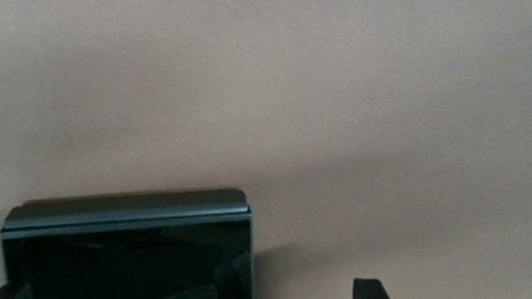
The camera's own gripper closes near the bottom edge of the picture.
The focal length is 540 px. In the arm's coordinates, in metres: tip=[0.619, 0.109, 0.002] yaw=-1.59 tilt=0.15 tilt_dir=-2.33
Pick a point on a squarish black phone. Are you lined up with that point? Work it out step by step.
Squarish black phone: at (130, 298)
Spot straight below the gripper: (195, 291)
Offset right in the picture ≈ -0.019 m
Offset up in the picture ≈ 0.001 m
Picture right, in the arm's axes = (cos(yaw), sin(yaw)) = (cos(-1.59), sin(-1.59)) = (-0.019, -1.000)
Picture up, in the arm's axes = (-sin(yaw), cos(yaw)) = (1.000, -0.019)
Move = offset right * picture right + offset up * picture up = -0.019 * (-0.019, -1.000) + 0.001 * (1.000, -0.019) = (0.001, 0.019) m
New position = tip + move = (0.619, 0.109) + (0.001, 0.019) = (0.620, 0.128) m
Distance to move = sqrt(0.001^2 + 0.019^2) = 0.019 m
Lined up (within 0.02 m)? 0.019 < 0.02, so yes
